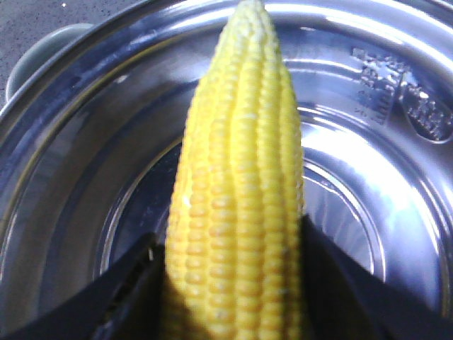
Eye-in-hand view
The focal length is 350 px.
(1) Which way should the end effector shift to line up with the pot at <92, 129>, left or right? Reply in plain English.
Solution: For alignment with the pot at <92, 129>, the direction of travel is left.
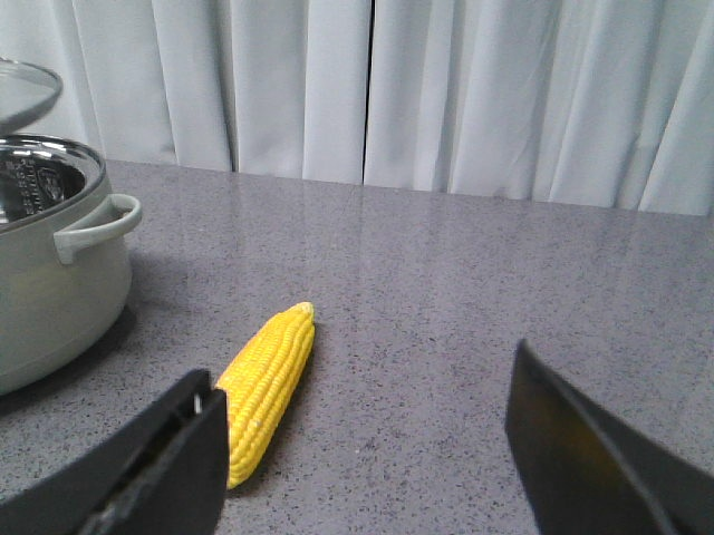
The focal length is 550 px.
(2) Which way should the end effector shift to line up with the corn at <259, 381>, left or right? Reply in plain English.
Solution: For alignment with the corn at <259, 381>, the direction of travel is left.
